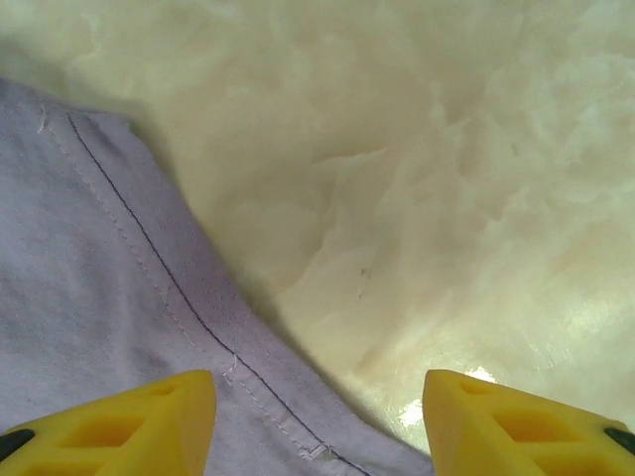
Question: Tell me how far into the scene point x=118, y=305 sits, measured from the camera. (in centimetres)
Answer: 12.6

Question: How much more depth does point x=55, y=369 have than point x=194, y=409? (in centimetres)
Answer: 4.7

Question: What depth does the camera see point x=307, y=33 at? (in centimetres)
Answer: 12.1

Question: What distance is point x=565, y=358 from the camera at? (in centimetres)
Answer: 13.0

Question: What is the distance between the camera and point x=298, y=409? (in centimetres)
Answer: 13.0

